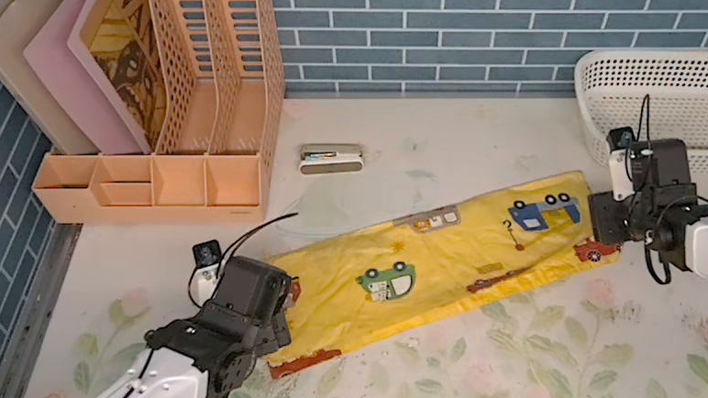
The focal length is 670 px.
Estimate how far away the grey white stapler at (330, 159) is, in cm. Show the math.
Actual span ≈ 11.3 cm
Edge pixels: (296, 159), (365, 159)
Span in pixels = 365 - 296 = 69 px
Depth = focal length · actual span / span in pixels = 670 · 11.3 / 69 = 109.7 cm
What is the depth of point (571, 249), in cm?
101.2
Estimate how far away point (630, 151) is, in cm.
79.5
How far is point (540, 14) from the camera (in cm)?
113.1
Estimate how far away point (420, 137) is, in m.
1.174
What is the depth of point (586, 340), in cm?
93.7
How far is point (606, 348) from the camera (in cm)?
93.2
